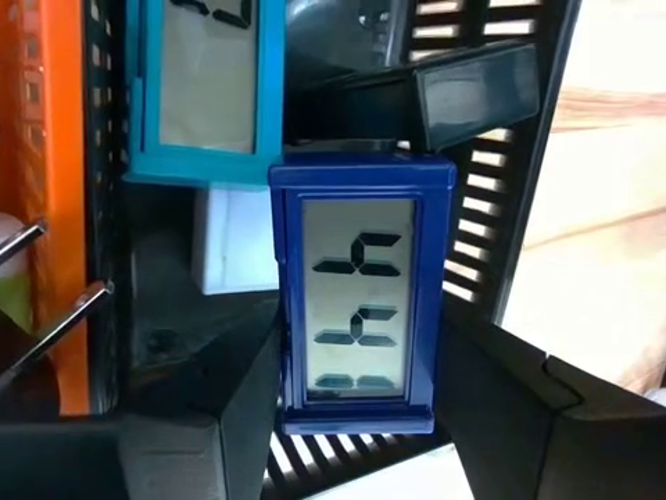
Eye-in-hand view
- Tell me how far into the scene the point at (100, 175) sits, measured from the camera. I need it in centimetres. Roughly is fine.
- 8 centimetres
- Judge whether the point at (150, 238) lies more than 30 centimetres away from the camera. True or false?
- False
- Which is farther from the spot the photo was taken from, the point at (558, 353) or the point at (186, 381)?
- The point at (558, 353)
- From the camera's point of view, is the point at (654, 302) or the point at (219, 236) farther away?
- The point at (654, 302)
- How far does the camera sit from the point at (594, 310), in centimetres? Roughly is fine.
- 28 centimetres
